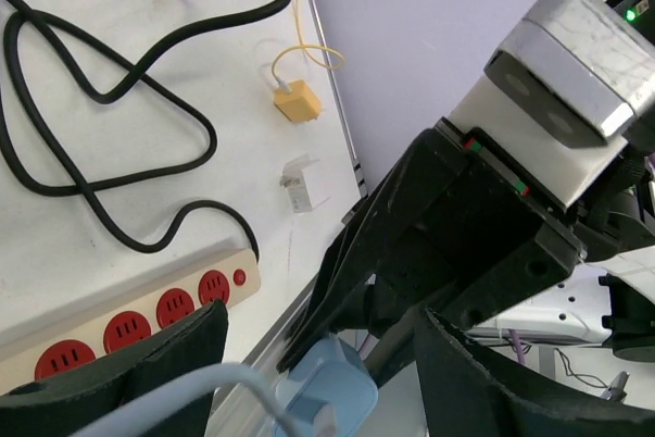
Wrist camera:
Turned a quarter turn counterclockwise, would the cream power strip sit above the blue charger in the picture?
no
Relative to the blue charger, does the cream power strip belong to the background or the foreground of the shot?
the background
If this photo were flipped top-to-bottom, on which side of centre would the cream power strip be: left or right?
left
